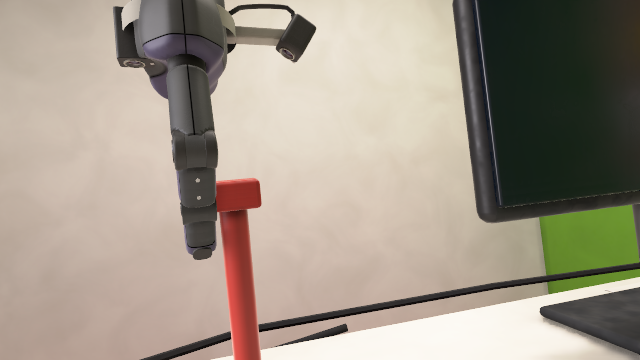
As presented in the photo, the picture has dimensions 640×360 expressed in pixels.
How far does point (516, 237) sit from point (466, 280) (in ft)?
1.714

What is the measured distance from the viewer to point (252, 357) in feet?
0.828

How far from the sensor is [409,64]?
251.9cm

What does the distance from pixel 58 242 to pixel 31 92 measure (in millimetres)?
877

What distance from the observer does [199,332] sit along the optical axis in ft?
6.963

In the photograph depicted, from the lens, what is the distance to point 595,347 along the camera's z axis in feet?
1.727

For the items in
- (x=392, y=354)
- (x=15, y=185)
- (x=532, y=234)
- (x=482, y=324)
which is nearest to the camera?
(x=392, y=354)

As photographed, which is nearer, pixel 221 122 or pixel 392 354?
pixel 392 354

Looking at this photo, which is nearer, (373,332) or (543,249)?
(373,332)

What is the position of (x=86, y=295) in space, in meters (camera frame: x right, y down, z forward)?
(-1.343, 0.665, 2.008)

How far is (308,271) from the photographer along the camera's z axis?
228.1cm

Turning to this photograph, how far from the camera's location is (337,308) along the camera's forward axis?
90.82 inches

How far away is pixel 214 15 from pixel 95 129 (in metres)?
2.277

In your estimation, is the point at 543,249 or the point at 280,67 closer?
the point at 280,67

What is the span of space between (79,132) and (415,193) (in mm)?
2162

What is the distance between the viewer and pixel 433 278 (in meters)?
2.461

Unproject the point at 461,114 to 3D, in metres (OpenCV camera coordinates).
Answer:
(1.047, -0.485, 2.583)

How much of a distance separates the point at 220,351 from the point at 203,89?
7.597ft

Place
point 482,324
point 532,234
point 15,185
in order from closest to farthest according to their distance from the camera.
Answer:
point 482,324
point 15,185
point 532,234

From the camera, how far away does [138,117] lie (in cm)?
212.1

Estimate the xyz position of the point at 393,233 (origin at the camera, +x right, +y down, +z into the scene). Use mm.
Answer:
(509, 371, 2419)

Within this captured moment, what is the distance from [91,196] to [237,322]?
2203mm

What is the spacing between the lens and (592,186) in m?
0.543
